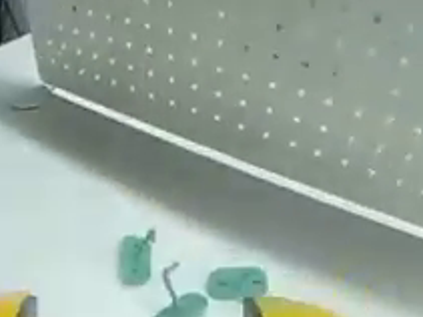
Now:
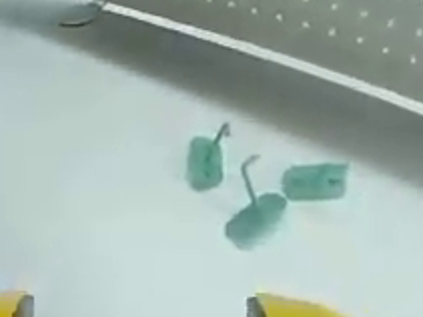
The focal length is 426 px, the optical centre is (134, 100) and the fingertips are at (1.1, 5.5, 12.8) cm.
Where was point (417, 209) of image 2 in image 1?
[337, 308]
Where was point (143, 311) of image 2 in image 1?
out of view
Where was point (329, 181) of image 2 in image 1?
[253, 282]
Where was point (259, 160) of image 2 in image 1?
[179, 266]
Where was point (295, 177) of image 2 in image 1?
[219, 278]
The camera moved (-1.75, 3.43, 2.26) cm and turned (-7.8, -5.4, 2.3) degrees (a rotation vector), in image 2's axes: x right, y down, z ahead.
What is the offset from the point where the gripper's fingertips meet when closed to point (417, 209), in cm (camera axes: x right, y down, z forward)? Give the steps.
Same point in image 1: (337, 308)
Lens distortion: too large to triangulate
Estimated depth ≈ 24.1 cm
Right of the camera ≈ 19.7 cm
Down from the camera ≈ 7.6 cm
From the fingertips = (right, down, depth) - fingertips = (19.7, 7.6, 24.1) - (1.1, 5.5, 12.8) = (18.6, 2.1, 11.3) cm
Between the fingers? no
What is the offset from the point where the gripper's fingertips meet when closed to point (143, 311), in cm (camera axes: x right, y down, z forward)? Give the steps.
Same point in image 1: out of view, so can't triangulate
Estimated depth ≈ 22.6 cm
Right of the camera ≈ 0.5 cm
Down from the camera ≈ 12.3 cm
From the fingertips = (right, down, depth) - fingertips = (0.5, 12.3, 22.6) - (1.1, 5.5, 12.8) = (-0.6, 6.8, 9.8) cm
Between the fingers? no
